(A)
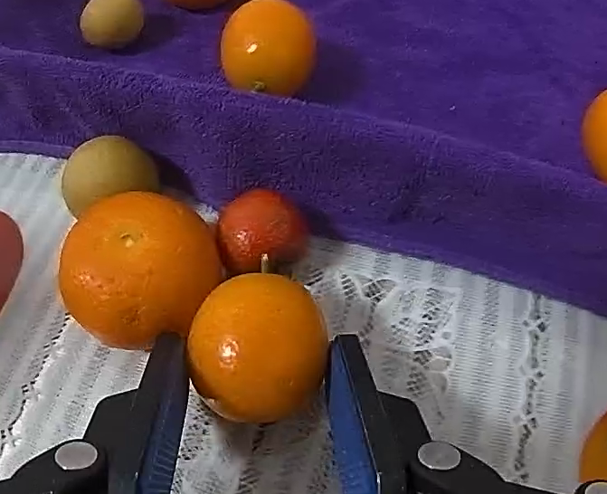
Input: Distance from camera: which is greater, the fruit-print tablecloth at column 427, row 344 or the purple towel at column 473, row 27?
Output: purple towel
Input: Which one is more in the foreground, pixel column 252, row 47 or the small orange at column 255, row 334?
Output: small orange at column 255, row 334
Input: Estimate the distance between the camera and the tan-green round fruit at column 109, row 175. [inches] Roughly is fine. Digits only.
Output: 6
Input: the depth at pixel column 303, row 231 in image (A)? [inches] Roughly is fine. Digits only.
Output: 5
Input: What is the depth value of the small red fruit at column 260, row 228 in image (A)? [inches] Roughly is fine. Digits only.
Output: 5
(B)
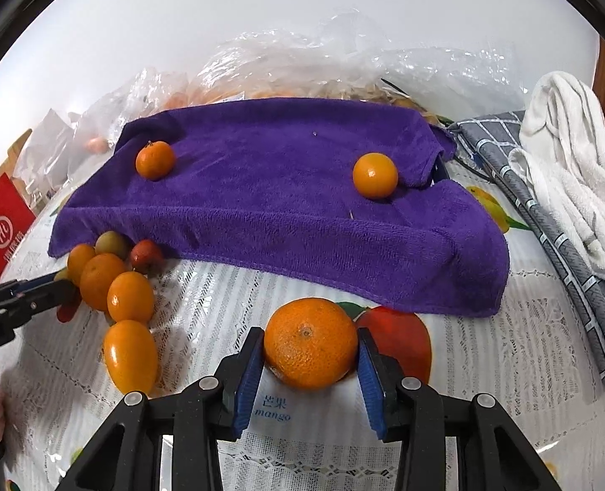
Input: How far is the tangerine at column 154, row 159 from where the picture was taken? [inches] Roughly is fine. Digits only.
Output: 8
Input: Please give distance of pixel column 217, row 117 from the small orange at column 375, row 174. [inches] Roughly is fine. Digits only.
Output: 9
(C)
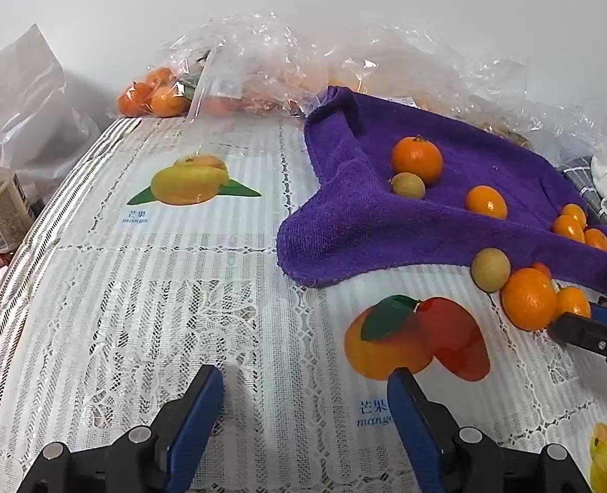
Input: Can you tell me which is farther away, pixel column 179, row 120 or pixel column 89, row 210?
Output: pixel column 179, row 120
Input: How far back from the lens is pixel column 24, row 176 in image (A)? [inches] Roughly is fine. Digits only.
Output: 7
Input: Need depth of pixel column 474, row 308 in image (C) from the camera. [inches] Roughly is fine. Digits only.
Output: 6
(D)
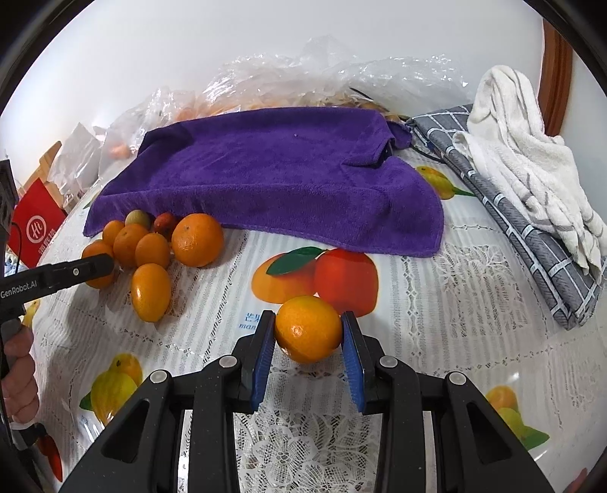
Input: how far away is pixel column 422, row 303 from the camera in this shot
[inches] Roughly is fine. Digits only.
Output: 5
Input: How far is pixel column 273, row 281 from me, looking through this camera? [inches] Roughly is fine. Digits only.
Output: 6
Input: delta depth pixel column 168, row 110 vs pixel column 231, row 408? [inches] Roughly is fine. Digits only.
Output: 10
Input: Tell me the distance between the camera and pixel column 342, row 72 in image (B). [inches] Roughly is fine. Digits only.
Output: 11
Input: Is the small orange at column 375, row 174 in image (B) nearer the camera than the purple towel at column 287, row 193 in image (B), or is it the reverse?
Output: small orange
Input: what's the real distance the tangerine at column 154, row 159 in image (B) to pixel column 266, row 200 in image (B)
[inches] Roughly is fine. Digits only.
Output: 5
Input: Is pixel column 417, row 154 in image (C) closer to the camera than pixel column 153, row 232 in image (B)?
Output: No.
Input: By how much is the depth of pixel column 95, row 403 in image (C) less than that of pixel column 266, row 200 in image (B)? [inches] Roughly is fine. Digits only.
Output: 4
